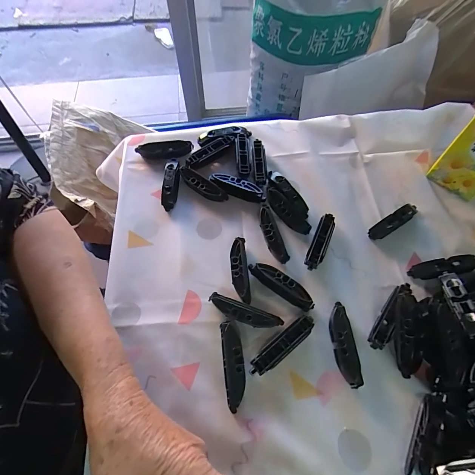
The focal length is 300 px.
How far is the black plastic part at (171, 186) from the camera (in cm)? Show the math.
Edge pixels: (173, 159), (167, 211)
Physical span ≈ 7.2 cm
Apparent span = √((173 − 167)² + (211 − 159)²) = 52 px
Depth = focal length × physical span ÷ apparent span = 300 × 7.2 ÷ 52 = 41.5 cm
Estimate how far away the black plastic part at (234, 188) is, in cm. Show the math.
Edge pixels: (209, 177), (264, 197)
Physical span ≈ 8.0 cm
Apparent span = √((264 − 209)² + (197 − 177)²) = 59 px
Depth = focal length × physical span ÷ apparent span = 300 × 8.0 ÷ 59 = 40.7 cm
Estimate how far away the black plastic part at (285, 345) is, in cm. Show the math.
Edge pixels: (250, 373), (312, 318)
Physical span ≈ 8.4 cm
Apparent span = √((312 − 250)² + (373 − 318)²) = 83 px
Depth = focal length × physical span ÷ apparent span = 300 × 8.4 ÷ 83 = 30.4 cm
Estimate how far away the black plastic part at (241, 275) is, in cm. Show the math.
Edge pixels: (236, 237), (244, 302)
Physical span ≈ 7.7 cm
Apparent span = √((244 − 236)² + (302 − 237)²) = 65 px
Depth = focal length × physical span ÷ apparent span = 300 × 7.7 ÷ 65 = 35.5 cm
